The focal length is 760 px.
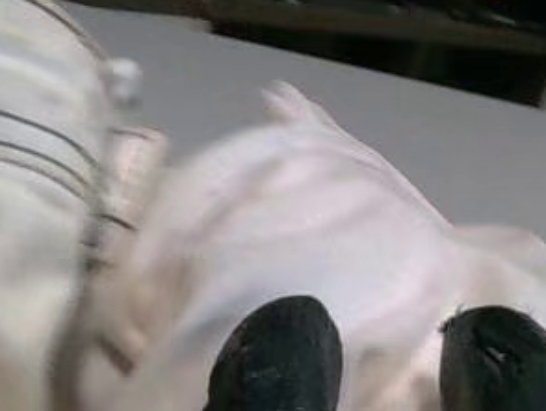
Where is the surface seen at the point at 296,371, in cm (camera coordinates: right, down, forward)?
(0.3, 1.7, 7.9)

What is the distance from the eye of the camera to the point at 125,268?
167mm

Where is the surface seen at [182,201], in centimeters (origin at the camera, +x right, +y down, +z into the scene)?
(-2.0, 0.0, 17.7)

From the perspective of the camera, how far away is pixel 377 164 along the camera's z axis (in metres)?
0.224

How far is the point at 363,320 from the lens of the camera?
0.135m

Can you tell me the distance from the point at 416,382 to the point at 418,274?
1.51 inches

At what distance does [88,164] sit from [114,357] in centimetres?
4.0

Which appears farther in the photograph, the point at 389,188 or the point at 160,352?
the point at 389,188

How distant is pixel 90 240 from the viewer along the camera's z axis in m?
0.163

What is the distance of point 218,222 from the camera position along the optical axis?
17.0 cm

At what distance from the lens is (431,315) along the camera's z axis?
0.471 ft

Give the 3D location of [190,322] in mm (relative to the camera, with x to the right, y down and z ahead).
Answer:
(-15, 22, 141)

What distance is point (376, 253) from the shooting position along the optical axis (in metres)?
0.159

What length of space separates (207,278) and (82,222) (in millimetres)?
29

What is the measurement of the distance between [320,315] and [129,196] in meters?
0.096

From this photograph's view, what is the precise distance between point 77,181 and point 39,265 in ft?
0.063

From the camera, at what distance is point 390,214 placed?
0.176 m

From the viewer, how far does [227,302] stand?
0.467ft

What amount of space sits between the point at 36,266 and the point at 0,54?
0.041 m
